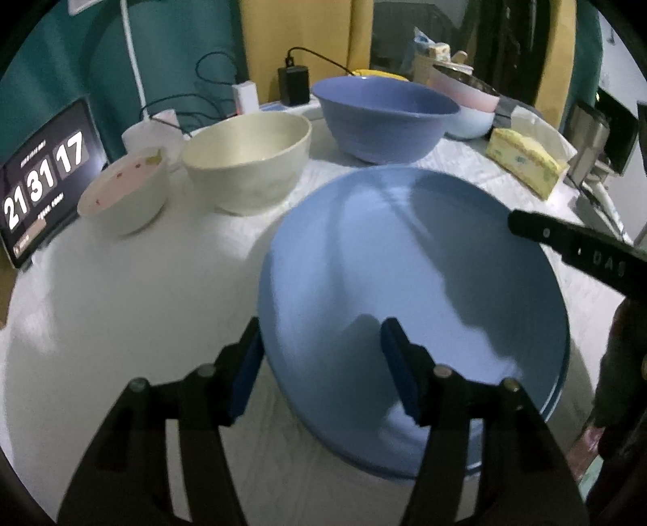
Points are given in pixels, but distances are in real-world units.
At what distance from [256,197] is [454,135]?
31.9 cm

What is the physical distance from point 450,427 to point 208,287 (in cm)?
17.3

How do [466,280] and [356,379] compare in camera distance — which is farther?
[466,280]

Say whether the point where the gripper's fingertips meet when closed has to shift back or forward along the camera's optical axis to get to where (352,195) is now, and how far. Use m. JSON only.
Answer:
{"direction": "forward", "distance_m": 0.035}

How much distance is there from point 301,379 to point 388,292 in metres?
0.07

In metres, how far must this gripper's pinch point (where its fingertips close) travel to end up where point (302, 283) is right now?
0.03

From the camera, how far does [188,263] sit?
7.35 inches

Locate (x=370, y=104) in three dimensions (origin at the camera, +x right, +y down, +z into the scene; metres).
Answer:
(0.065, -0.211, 0.281)

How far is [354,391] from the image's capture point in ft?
0.35

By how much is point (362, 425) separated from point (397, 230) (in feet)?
0.41

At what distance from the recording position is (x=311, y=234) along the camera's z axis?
149mm

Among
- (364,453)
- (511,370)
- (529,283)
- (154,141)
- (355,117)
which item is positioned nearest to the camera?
(364,453)

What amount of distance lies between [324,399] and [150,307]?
5.97 inches

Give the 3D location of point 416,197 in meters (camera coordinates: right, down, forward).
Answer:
(0.072, -0.048, 0.175)

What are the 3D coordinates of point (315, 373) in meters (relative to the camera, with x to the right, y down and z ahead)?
(-0.003, 0.052, 0.108)

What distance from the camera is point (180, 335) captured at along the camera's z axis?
14.8 centimetres

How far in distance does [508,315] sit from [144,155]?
394 mm

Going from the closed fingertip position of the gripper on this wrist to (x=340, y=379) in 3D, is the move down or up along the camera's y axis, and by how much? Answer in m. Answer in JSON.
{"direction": "down", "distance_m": 0.022}

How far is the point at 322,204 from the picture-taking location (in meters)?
0.16

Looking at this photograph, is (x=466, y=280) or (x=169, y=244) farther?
(x=169, y=244)

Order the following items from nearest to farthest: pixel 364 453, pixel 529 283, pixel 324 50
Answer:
1. pixel 364 453
2. pixel 529 283
3. pixel 324 50

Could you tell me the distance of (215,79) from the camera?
1.007 ft

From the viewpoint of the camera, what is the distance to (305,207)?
0.15 meters

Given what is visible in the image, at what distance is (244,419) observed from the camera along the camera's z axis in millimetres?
117

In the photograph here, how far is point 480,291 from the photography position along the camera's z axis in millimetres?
146

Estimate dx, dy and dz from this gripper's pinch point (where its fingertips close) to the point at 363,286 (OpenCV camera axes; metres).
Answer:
(0.025, -0.020, 0.013)

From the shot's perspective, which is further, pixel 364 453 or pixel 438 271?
pixel 438 271
